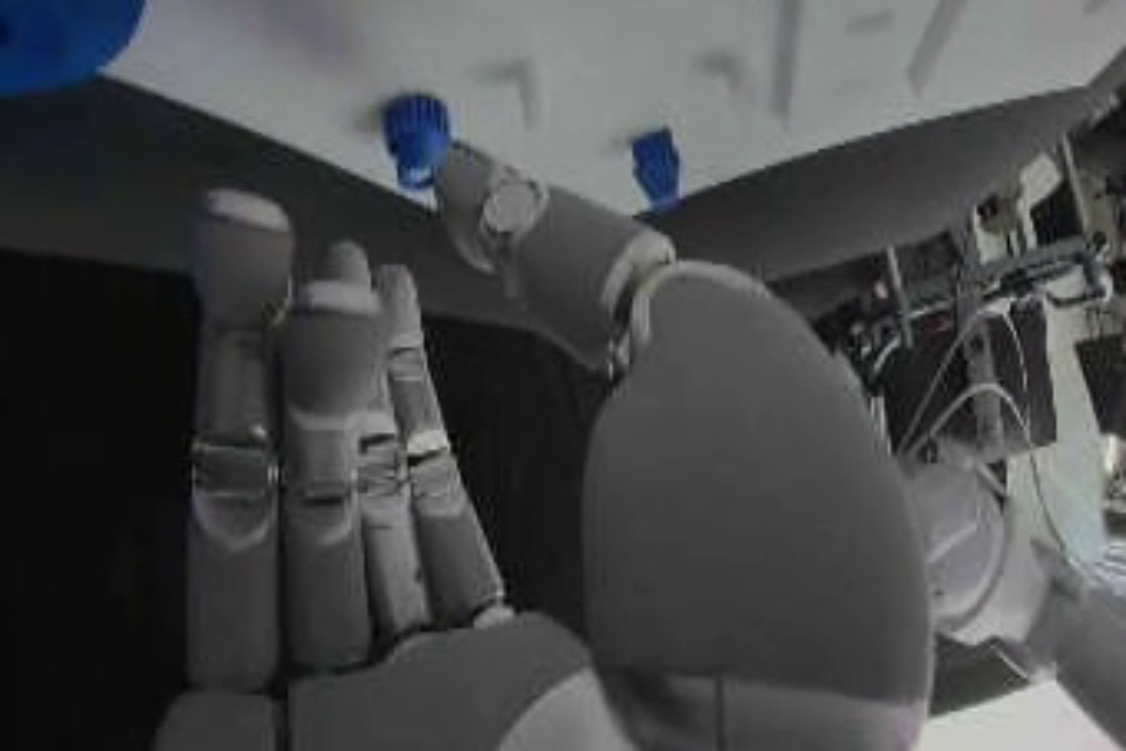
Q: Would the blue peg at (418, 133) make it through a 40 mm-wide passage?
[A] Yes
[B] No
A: [A]
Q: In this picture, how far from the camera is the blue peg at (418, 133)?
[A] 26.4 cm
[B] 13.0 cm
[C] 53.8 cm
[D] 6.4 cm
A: [B]
